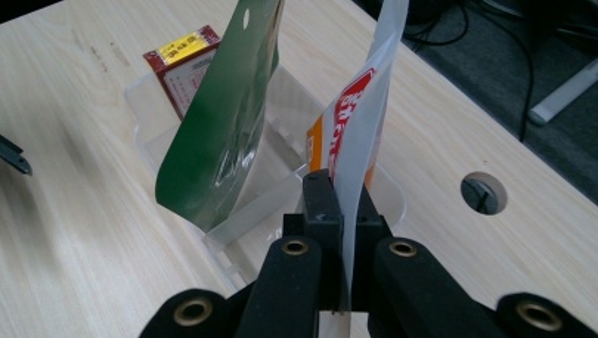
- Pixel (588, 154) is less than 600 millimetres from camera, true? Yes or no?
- No
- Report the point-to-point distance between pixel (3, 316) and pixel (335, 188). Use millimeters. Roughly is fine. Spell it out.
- Three hundred fifty-two millimetres
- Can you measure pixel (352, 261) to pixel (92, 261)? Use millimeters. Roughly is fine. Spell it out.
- Three hundred sixteen millimetres
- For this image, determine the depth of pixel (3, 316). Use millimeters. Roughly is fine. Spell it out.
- Two hundred eighty millimetres
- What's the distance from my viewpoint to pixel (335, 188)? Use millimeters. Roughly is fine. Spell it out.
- Ninety-three millimetres
